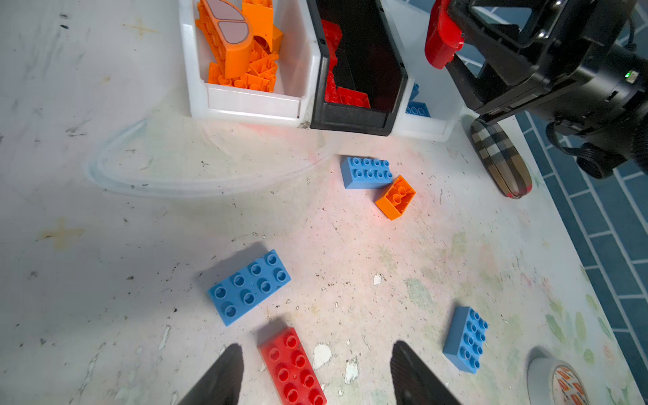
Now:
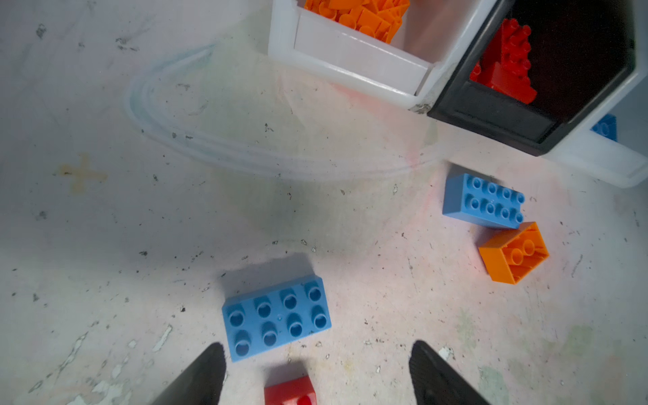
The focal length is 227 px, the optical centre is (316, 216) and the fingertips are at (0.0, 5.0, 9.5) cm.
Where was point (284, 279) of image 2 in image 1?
[248, 262]
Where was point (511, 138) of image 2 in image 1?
[368, 129]
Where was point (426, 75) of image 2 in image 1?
[299, 104]
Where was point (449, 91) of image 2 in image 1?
[317, 111]
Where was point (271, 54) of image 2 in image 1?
[193, 115]
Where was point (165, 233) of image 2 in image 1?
[145, 258]
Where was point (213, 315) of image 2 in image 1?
[200, 306]
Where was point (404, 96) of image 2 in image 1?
[291, 120]
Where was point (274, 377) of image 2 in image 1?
[262, 335]
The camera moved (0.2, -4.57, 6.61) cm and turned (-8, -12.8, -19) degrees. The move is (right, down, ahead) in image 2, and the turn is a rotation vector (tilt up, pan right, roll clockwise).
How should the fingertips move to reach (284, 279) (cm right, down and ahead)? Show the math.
Match in image 1: (248, 262)
Lens distortion: small
With the camera's turn undone = (248, 262) rotated by (8, 12.8, 19) degrees = (295, 214)
Disparity in y = 214 - 279 = -65 px
Pixels from centre = 214 - 216 = -2 px
Depth = (focal length * move down - pixels from centre * move ahead) / disparity = (227 * (-4.57) - (-2) * 6.61) / (-65) = (-1037.39 - (-13.22)) / (-65) = -1024.17 / (-65) = 15.8 cm
Right of the camera ≈ -2.2 cm
Down from the camera ≈ 4.1 cm
From the fingertips = (right, down, depth) - fingertips = (-2.2, 4.1, 15.8) - (0.0, 5.0, 9.5) = (-2.2, -0.9, 6.3) cm
Between the fingers? no
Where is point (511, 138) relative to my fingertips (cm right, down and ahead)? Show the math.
Match in image 1: (368, 129)
Lens distortion: small, but non-square pixels can throw off triangulation
Depth by eye ≈ 18.7 cm
Right of the camera ≈ 16.1 cm
Down from the camera ≈ -6.1 cm
From the fingertips = (right, down, depth) - fingertips = (16.1, -6.1, 18.7) - (0.0, 5.0, 9.5) = (16.1, -11.1, 9.2) cm
Between the fingers? no
